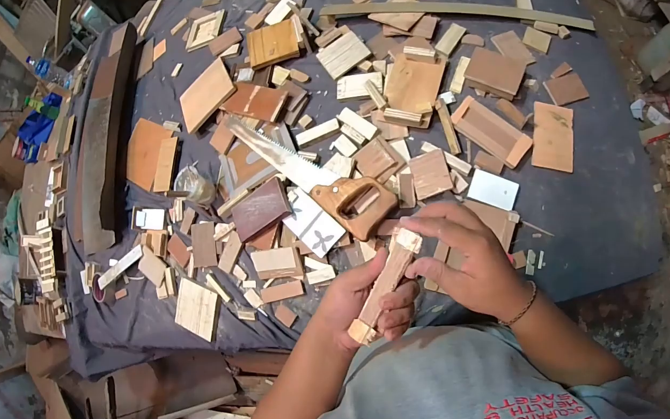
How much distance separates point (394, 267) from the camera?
1.039ft

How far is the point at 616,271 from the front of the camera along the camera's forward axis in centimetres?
47.0

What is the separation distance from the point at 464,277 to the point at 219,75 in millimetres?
713

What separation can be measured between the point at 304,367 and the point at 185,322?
46.7cm

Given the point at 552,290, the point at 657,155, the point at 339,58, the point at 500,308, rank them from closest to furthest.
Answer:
1. the point at 500,308
2. the point at 552,290
3. the point at 339,58
4. the point at 657,155

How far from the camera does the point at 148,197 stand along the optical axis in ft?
2.55

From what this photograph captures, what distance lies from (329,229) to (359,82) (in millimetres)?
307

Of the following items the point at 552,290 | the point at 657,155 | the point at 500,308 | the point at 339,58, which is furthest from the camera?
the point at 657,155

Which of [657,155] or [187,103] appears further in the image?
[657,155]

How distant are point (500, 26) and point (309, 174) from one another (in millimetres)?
544

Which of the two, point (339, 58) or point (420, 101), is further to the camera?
point (339, 58)

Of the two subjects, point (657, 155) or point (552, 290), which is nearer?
point (552, 290)

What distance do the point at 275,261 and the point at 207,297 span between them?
194 mm

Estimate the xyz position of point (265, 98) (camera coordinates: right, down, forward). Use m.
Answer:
(-0.159, -0.240, 0.684)

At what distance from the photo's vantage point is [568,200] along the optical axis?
0.53 metres

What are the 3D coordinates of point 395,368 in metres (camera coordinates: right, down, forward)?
(0.061, 0.175, 0.330)

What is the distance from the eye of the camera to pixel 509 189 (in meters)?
0.55

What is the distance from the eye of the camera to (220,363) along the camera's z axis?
1.22 metres

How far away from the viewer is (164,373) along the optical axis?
1.13 meters

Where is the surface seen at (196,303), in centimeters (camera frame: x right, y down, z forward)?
(-32.2, 20.3, 68.2)

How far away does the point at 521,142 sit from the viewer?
544 millimetres

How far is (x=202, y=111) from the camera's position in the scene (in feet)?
2.35

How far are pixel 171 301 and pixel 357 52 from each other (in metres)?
0.72
